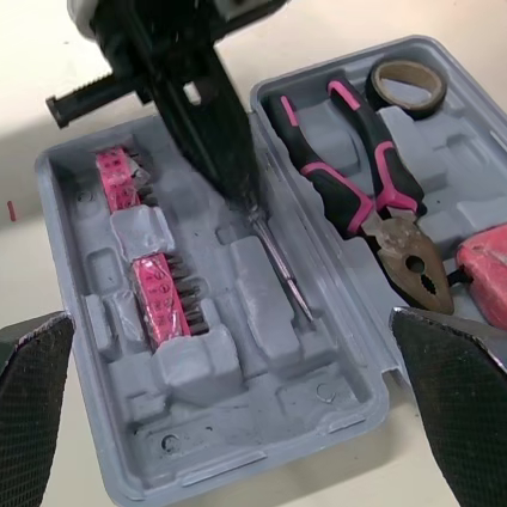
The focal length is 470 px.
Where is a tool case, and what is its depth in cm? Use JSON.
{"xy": [193, 415], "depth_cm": 20.0}
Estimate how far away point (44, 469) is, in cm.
8.2
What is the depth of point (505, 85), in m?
0.28
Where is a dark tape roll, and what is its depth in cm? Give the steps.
Pixel: (410, 72)
Edge pixels: (367, 78), (443, 97)
Span in the image = √((443 - 367)² + (97 - 78)²) = 78 px
Physical span ≈ 4.4 cm
Distance = focal length · physical span / span in the image = 470 · 4.4 / 78 = 26.5 cm
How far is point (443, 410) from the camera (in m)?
0.08
